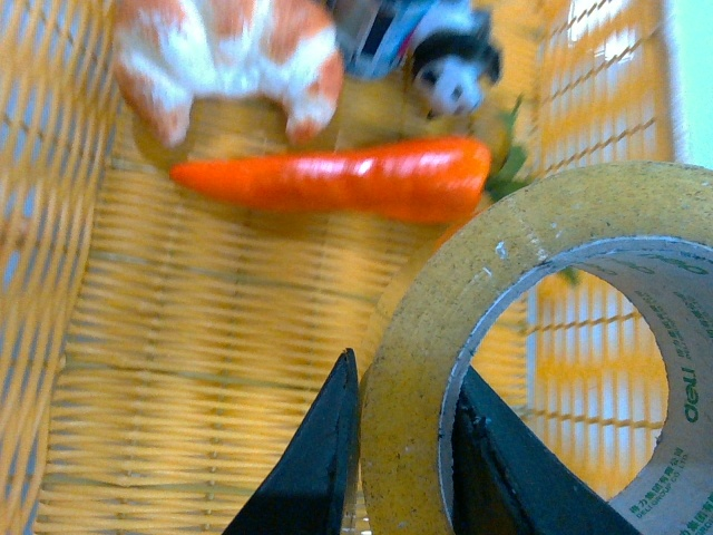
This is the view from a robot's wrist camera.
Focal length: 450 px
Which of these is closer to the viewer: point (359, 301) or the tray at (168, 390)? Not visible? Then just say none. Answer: The tray at (168, 390), by the look of it.
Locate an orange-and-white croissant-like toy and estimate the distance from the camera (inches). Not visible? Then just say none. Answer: (224, 46), 7 inches
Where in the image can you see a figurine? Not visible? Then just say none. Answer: (451, 69)
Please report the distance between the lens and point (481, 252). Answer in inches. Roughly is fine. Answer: Maybe 3 inches.
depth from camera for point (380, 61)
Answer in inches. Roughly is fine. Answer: The depth is 9 inches.
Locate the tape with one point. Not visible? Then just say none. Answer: (414, 336)
